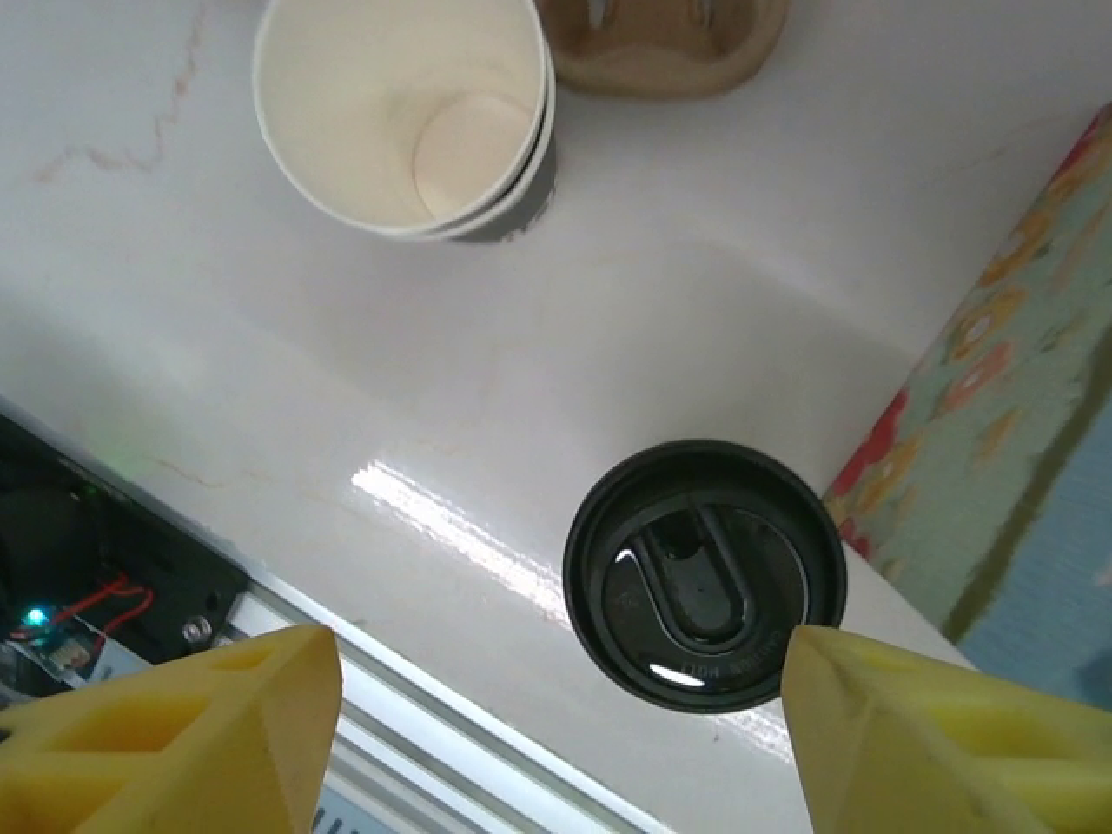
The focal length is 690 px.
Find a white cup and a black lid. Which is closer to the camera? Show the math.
White cup: pixel (403, 108), depth: about 27.7 cm
Black lid: pixel (704, 551), depth: about 20.2 cm
Comparison: 20.2 < 27.7
Answer: black lid
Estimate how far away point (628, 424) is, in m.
0.324
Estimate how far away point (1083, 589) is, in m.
0.142
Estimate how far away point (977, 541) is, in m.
0.183
